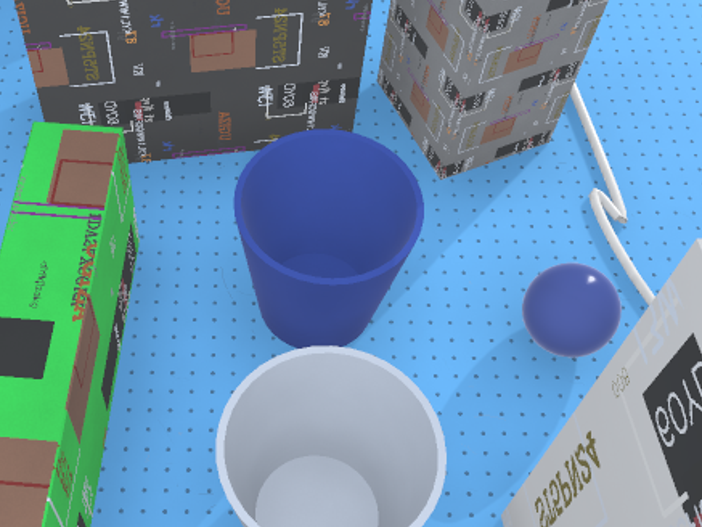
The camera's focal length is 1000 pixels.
<question>depth check: the spot at pixel (5, 461) beyond the cup at (325, 232)?</question>
<answer>no</answer>
<question>Which is nearer in depth, the spot at pixel (206, 424) or the box at (44, 368)?</question>
<answer>the box at (44, 368)</answer>
<question>Which has the larger distance to the camera, the spot at pixel (257, 102) or the spot at pixel (334, 408)?</question>
<answer>the spot at pixel (257, 102)</answer>
<question>Determine whether the spot at pixel (625, 516) or the spot at pixel (563, 269) is closer to the camera.</question>
<answer>the spot at pixel (625, 516)</answer>
<question>What distance separates the spot at pixel (254, 384) from the camera? (Unit: millimetres)</question>
<answer>around 372 millimeters</answer>
<question>Kindly provide the distance between the box at (44, 368) and the spot at pixel (563, 269). (Unit: millimetres)</question>
<answer>around 232 millimeters</answer>
